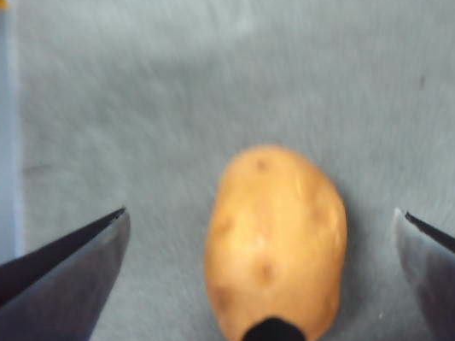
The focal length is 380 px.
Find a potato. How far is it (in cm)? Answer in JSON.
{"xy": [276, 243], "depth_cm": 15.1}
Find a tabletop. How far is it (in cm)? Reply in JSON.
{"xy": [330, 51], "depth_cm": 26.0}
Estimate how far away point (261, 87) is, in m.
0.248
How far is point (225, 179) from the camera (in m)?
0.188
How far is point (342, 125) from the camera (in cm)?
23.5
